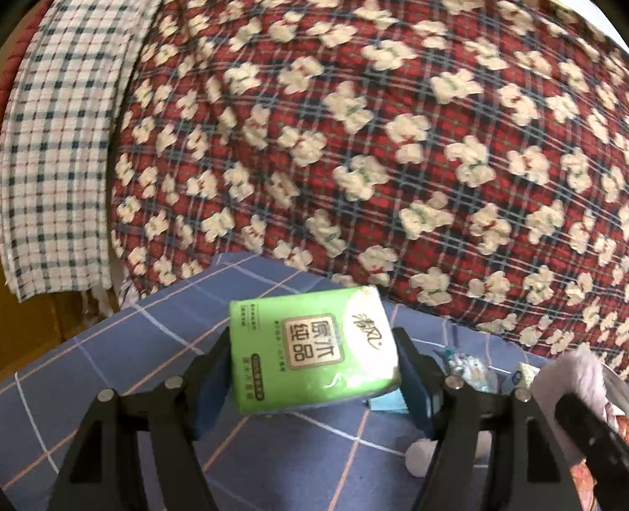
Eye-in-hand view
How far back from the lens is the blue checked tablecloth @ (112,356)?
a: 173mm
b: 423mm
c: 271mm
a: 173mm
How far back from the lens is the spot at (332,385)?
a: 50mm
b: 87mm
c: 151mm
d: 29mm
b: 87mm
How far back from the lens is the spot at (154,180)?
a: 1087mm
b: 2262mm
c: 522mm
c: 522mm
How far back from the lens is the green tissue pack @ (313,352)?
a: 206mm
b: 94mm
b: 94mm
How far back from the lens is the folded teal cloth @ (386,402)?
a: 20mm
b: 206mm
c: 95mm
d: 44mm
b: 206mm
How far back from the lens is the red floral quilt @ (404,127)?
a: 107mm
b: 314mm
c: 537mm
d: 183mm
b: 314mm
Estimate depth: the spot at (395,444).
a: 82mm
b: 167mm
b: 167mm
